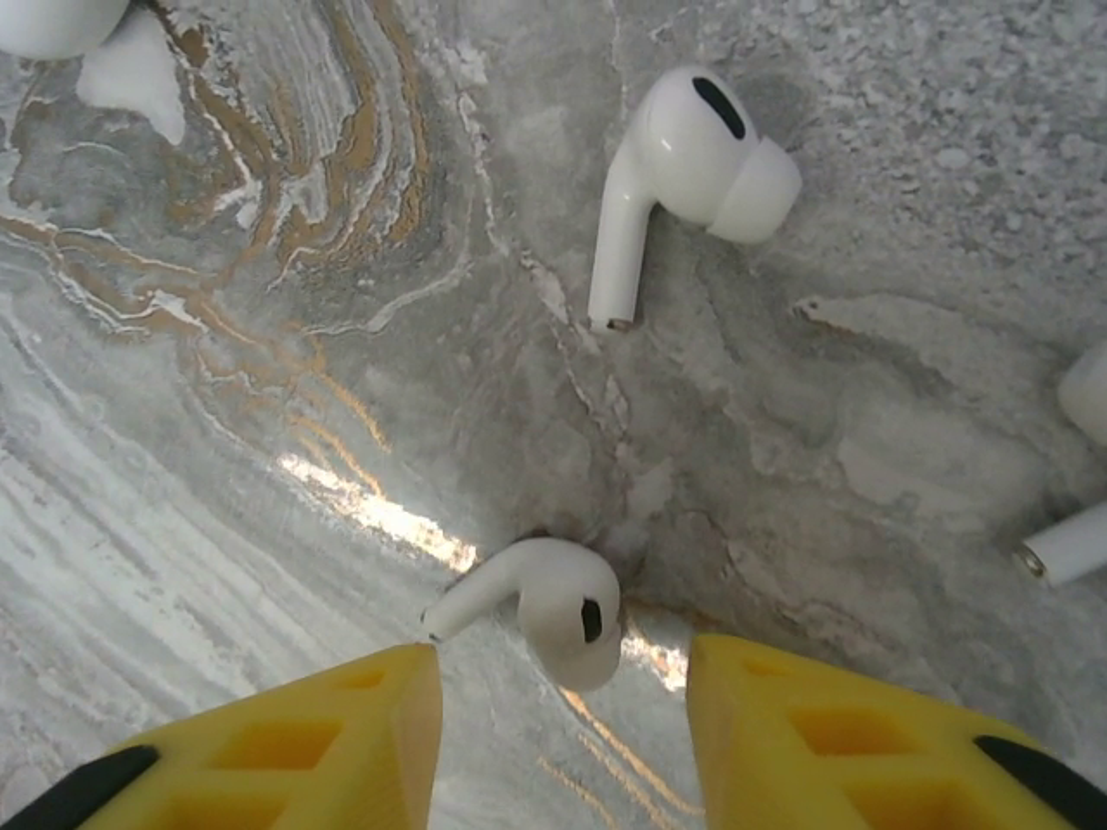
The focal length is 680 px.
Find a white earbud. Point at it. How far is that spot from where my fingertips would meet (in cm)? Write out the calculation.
Where the fingertips would meet: pixel (563, 671), depth ≈ 9.3 cm
White earbud: pixel (566, 587), depth ≈ 9.4 cm
Forward = object depth - fingertip depth = 9.4 - 9.3 = 0.1 cm
Right of the fingertips ≈ 0.0 cm
Down from the fingertips ≈ -1.2 cm
Straight-line distance = sqrt(forward^2 + right^2 + down^2) = sqrt(0.1^2 + 0.0^2 + (-1.2)^2) = 1.2 cm
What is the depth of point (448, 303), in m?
0.101
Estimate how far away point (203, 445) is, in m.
0.118
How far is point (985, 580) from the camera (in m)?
0.090
